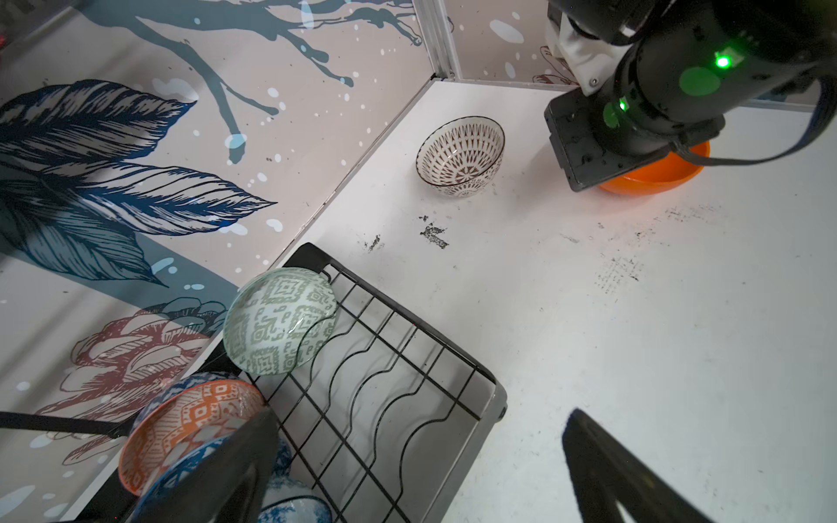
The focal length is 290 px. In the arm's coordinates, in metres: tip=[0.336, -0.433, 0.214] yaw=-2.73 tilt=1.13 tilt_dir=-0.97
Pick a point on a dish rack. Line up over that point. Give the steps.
Dish rack: pixel (388, 411)
Going straight down, the gripper lands at: (501, 460)
Gap right in the picture ≈ -0.106 m
Gap up in the picture ≈ 0.042 m
Picture right, in the arm's axes = (cos(yaw), sin(yaw)) = (cos(-2.73), sin(-2.73)) = (-0.916, -0.400)
Picture up, in the arm's axes = (-sin(yaw), cos(yaw)) = (0.400, -0.916)
Move = gap right * picture right + gap up * picture up = -0.106 * (-0.916, -0.400) + 0.042 * (0.400, -0.916) = (0.114, 0.004) m
Target = tip + move = (0.336, -0.433) + (0.114, 0.004) = (0.450, -0.429) m
Length of the move = sqrt(0.114^2 + 0.004^2) = 0.114 m
Lined up before the move (within 0.02 m)? 0.114 >= 0.02, so no
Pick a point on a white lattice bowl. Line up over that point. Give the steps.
White lattice bowl: pixel (460, 153)
Going straight down, the gripper lands at: (501, 460)
Gap right in the picture ≈ 0.006 m (measured parallel to the ground, though from here the point appears left of the landing spot)
Gap up in the picture ≈ 0.343 m
Picture right, in the arm's axes = (cos(yaw), sin(yaw)) = (cos(-2.73), sin(-2.73)) = (-0.916, -0.400)
Picture up, in the arm's axes = (-sin(yaw), cos(yaw)) = (0.400, -0.916)
Move = gap right * picture right + gap up * picture up = 0.006 * (-0.916, -0.400) + 0.343 * (0.400, -0.916) = (0.132, -0.317) m
Target = tip + move = (0.336, -0.433) + (0.132, -0.317) = (0.468, -0.750) m
Length of the move = sqrt(0.132^2 + (-0.317)^2) = 0.343 m
Lined up before the move (within 0.02 m)? 0.343 >= 0.02, so no
